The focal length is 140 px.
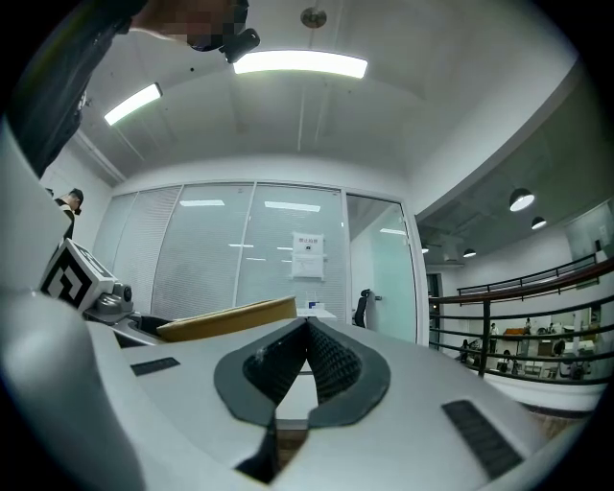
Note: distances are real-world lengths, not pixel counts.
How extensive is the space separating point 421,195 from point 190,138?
3.86 m

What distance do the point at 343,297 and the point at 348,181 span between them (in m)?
1.46

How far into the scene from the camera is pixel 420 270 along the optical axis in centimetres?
150.6

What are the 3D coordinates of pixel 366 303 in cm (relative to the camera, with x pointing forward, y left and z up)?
(229.5, -99.1, -96.3)

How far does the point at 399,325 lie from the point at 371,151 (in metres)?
2.68

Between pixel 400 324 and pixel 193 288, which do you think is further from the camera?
pixel 400 324

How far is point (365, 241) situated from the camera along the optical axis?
218.7cm

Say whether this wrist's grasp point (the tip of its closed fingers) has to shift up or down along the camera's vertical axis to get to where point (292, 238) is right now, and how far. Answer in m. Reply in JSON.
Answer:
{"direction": "up", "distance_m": 0.145}

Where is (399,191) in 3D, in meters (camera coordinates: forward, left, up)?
(1.867, -1.356, 0.830)

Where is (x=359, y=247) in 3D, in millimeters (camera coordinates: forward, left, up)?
(1958, -715, -9)

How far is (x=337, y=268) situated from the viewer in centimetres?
143.7

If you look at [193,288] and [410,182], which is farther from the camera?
[410,182]

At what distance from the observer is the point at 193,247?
4.392 ft

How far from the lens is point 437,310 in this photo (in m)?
4.21

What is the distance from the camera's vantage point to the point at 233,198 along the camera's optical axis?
1562 mm

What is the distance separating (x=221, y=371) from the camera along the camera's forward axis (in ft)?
0.15

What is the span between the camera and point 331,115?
1.73 m

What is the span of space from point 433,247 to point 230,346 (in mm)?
4962

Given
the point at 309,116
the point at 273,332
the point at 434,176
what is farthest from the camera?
the point at 309,116

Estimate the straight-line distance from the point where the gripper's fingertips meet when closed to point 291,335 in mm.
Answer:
20

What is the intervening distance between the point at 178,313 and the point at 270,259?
1.14 m

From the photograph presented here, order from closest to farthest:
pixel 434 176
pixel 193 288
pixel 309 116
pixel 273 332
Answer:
pixel 273 332 < pixel 193 288 < pixel 434 176 < pixel 309 116

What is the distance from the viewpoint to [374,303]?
84.08 inches

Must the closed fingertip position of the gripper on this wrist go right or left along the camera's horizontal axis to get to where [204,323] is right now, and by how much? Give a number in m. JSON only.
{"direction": "left", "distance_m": 0.080}

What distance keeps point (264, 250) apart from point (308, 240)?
0.46 meters

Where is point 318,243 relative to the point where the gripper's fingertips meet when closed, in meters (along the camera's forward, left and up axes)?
(1.383, -0.120, 0.095)

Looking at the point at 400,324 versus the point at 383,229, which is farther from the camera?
the point at 383,229
